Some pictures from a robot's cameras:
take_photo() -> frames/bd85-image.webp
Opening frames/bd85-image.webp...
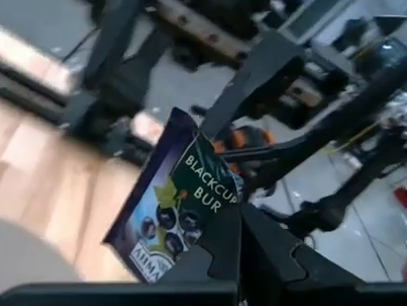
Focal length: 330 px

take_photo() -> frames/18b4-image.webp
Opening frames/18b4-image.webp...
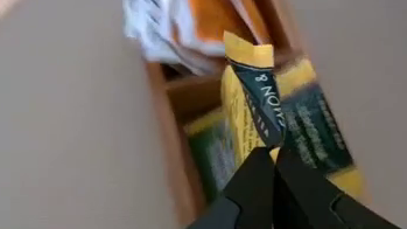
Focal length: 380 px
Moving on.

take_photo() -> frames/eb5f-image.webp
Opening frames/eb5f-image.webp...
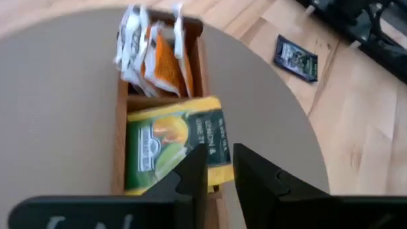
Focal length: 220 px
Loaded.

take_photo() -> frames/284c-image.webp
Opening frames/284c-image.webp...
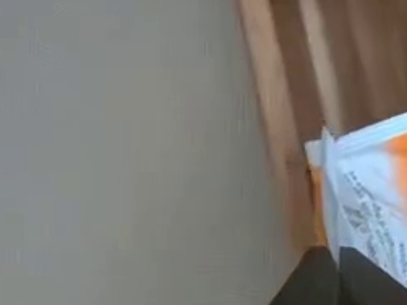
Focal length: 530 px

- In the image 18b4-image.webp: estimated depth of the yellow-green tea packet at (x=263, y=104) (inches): 4.7
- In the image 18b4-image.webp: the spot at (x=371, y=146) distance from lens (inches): 8.1
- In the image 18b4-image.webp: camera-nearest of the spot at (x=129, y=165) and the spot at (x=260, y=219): spot at (x=260, y=219)
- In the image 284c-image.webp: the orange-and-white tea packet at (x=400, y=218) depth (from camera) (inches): 5.1
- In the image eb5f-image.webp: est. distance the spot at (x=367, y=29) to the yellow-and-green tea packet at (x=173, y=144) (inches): 17.7
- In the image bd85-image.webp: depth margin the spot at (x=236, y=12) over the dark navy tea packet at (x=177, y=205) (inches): 3.0
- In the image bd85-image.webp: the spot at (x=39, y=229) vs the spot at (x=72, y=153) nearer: spot at (x=39, y=229)
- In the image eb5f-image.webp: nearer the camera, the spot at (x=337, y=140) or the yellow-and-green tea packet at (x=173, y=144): yellow-and-green tea packet at (x=173, y=144)
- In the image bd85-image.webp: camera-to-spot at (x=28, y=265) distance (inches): 16.1
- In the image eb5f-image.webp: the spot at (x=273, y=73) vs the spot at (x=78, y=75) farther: spot at (x=273, y=73)
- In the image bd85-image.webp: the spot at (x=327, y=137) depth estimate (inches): 25.4
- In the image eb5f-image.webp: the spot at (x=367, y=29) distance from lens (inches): 15.9
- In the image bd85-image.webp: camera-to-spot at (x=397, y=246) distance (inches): 173.0
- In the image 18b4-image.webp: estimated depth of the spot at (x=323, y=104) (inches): 6.5
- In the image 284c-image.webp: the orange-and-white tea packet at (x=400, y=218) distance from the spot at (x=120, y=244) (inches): 4.3
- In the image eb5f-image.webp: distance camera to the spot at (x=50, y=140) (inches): 7.0
